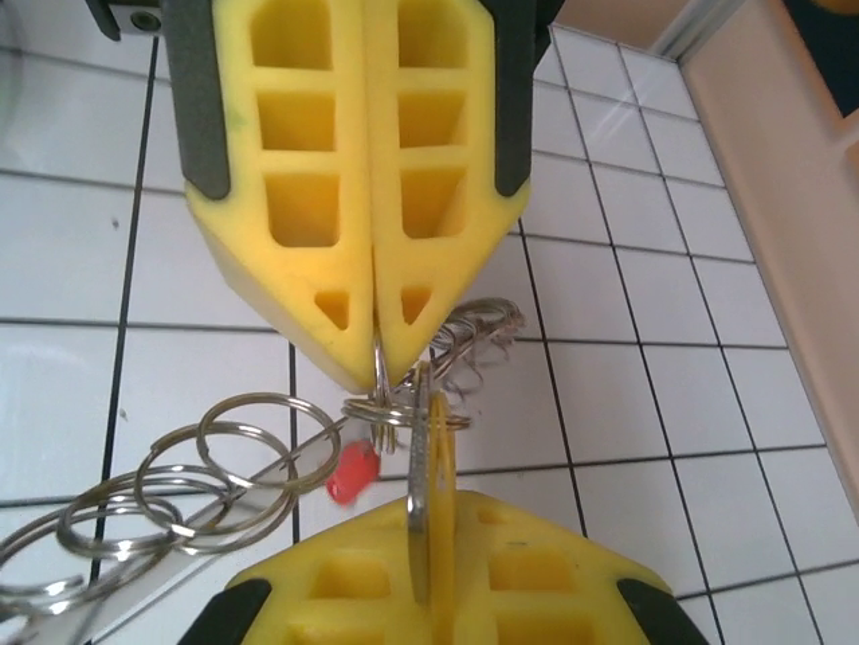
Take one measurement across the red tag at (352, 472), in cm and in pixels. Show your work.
True size ≈ 2.3 cm
Opposite edges: (340, 459), (366, 486)
Size in the image = √((366 - 340)² + (486 - 459)²) = 37 px
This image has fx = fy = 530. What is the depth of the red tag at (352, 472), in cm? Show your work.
Distance = focal length × true size / size in the image = 530 × 2.3 / 37 = 32.9 cm
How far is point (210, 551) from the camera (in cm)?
28.0
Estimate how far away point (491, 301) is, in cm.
42.2
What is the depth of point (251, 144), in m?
0.07
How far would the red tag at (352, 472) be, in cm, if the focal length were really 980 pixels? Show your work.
Distance = focal length × true size / size in the image = 980 × 2.3 / 37 = 60.9 cm
